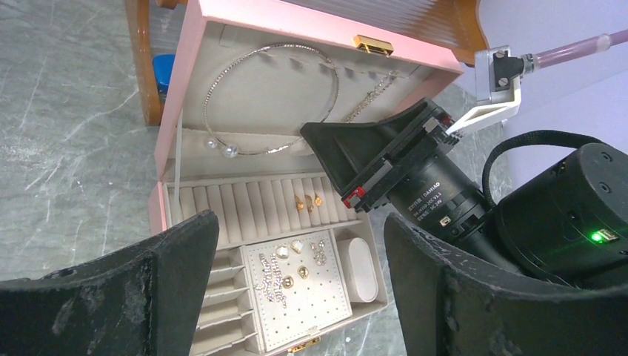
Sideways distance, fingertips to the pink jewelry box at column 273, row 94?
26 mm to the left
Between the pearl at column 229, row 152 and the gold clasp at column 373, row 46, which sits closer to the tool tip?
the gold clasp
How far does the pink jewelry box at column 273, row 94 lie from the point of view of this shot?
about 253 mm
